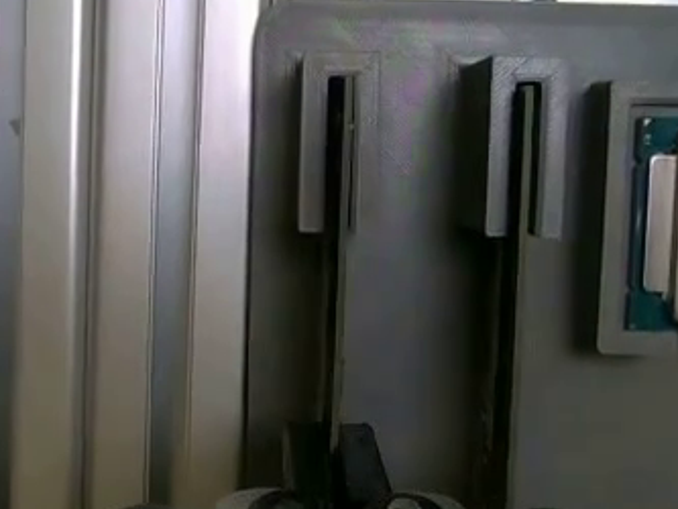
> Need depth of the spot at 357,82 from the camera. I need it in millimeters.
~152 millimeters
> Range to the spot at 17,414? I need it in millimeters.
~184 millimeters
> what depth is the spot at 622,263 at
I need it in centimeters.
~17.5 centimeters
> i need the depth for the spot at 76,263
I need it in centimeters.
~18.1 centimeters
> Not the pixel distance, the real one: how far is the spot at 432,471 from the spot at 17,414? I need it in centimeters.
~9.7 centimeters
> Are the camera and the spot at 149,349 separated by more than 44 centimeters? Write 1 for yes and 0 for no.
0
